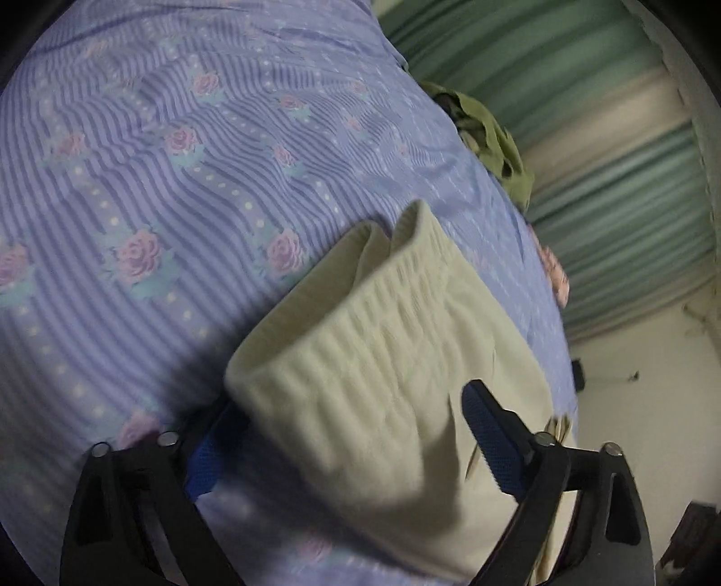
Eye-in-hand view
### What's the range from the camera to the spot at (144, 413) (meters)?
0.06m.

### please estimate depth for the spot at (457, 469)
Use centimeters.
11cm.

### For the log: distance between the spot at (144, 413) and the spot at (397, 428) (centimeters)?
9cm.

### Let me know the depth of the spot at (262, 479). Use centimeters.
9cm.

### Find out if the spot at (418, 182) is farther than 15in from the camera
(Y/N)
N.

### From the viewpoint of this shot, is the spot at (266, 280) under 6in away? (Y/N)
Y.

